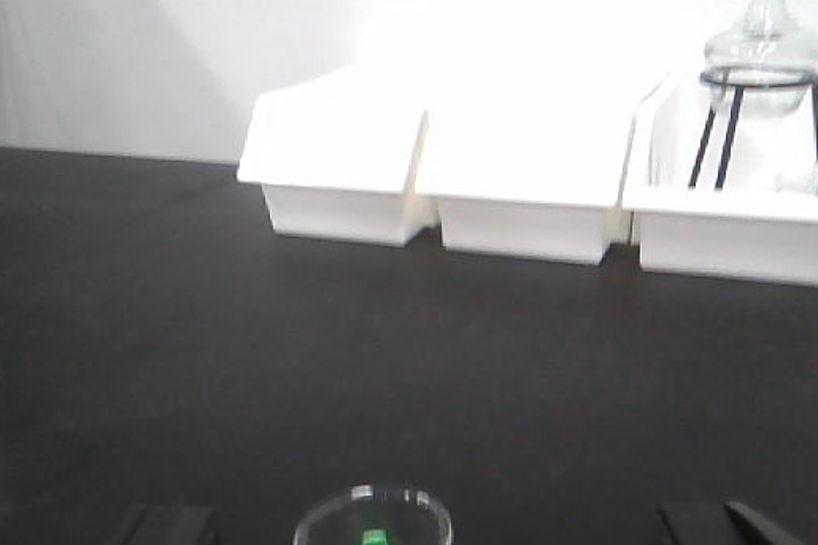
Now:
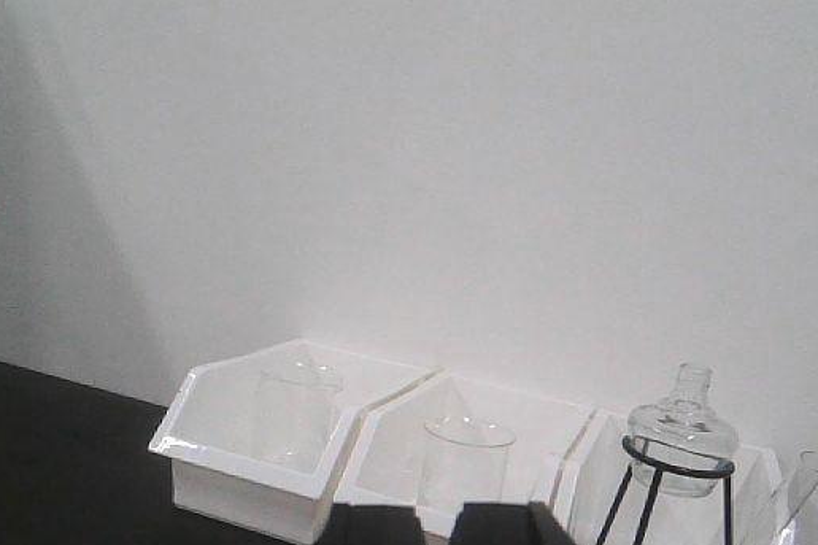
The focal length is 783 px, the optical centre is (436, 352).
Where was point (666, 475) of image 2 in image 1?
[749, 97]
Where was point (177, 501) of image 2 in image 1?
[276, 227]
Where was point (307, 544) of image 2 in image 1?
[400, 242]
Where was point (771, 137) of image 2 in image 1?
out of view
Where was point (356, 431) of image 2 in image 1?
[426, 123]
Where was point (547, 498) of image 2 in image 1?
[625, 144]
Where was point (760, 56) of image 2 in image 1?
out of view
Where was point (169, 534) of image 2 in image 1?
[275, 253]
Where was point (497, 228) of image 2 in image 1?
out of view
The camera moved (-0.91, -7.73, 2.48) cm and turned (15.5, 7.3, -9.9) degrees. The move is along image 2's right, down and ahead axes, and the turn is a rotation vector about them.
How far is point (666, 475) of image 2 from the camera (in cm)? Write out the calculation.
In image 1: (749, 97)
Lens distortion: small
Corrected for the turn = (749, 97) rotated by (-15.5, -7.3, 9.9) degrees = (647, 366)
Parallax in y = 366 - 475 = -109 px
Pixels from centre = 366 - 352 = 14 px
Depth = (focal length * move down - pixels from centre * move ahead) / parallax = (783 * (-7.73) - 14 * 2.48) / (-109) = (-6052.59 - 34.72) / (-109) = -6087.31 / (-109) = 55.8 cm
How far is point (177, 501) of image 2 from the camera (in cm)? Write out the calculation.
In image 1: (276, 227)
Lens distortion: small
Corrected for the turn = (276, 227) rotated by (-15.5, -7.3, 9.9) degrees = (177, 404)
Parallax in y = 404 - 501 = -97 px
Pixels from centre = 404 - 352 = 52 px
Depth = (focal length * move down - pixels from centre * move ahead) / parallax = (783 * (-7.73) - 52 * 2.48) / (-97) = (-6052.59 - 128.96) / (-97) = -6181.55 / (-97) = 63.7 cm
